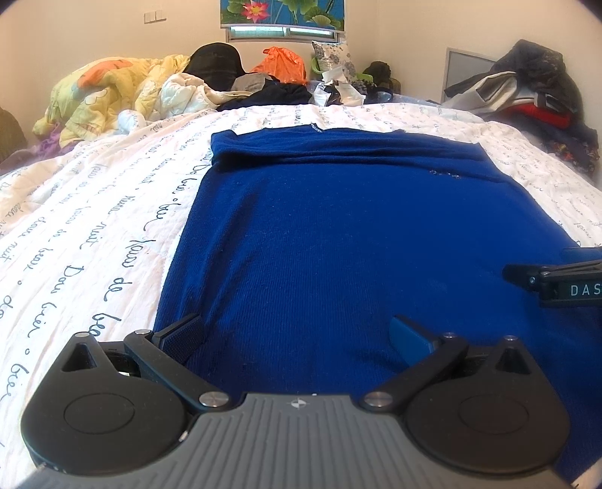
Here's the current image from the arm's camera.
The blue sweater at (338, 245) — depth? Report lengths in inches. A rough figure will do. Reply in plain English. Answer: Relative to the camera, the blue sweater at (338, 245) sits at a depth of 8 in.
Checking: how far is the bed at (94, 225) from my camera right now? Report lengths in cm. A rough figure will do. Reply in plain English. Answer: The bed at (94, 225) appears at a camera distance of 23 cm.
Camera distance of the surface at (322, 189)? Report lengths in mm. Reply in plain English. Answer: The distance between the lens and the surface at (322, 189) is 270 mm.
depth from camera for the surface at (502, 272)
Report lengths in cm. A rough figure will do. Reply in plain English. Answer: The estimated depth of the surface at (502, 272) from the camera is 18 cm.
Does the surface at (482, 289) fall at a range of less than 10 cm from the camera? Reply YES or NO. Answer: NO
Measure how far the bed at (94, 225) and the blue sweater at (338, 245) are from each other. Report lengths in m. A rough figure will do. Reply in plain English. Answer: The blue sweater at (338, 245) lies at a distance from the bed at (94, 225) of about 0.24 m.
